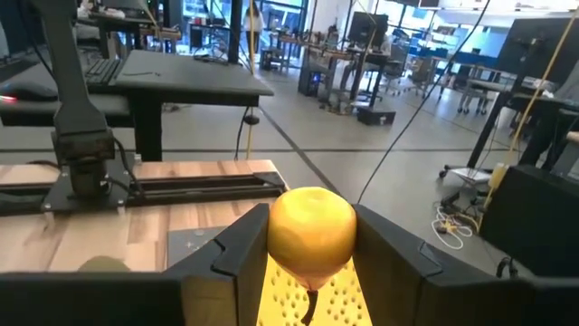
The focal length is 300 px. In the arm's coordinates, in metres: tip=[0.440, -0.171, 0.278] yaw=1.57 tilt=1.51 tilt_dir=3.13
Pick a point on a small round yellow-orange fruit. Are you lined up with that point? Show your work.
Small round yellow-orange fruit: at (311, 225)
Going straight down, the gripper lands at: (316, 216)
Error right in the picture ≈ -0.004 m
Error up in the picture ≈ -0.015 m
Picture right, in the arm's axes = (cos(yaw), sin(yaw)) = (cos(1.57), sin(1.57)) = (0.001, 1.000)
Picture up, in the arm's axes = (-sin(yaw), cos(yaw)) = (-1.000, 0.001)
Move = error right * picture right + error up * picture up = -0.004 * (0.001, 1.000) + (-0.015) * (-1.000, 0.001) = (0.015, -0.004) m
New position = tip + move = (0.440, -0.171) + (0.015, -0.004) = (0.455, -0.175) m
Distance to move = sqrt(0.015^2 + (-0.004)^2) = 0.016 m
Lined up (within 0.02 m)? 0.016 < 0.02, so yes
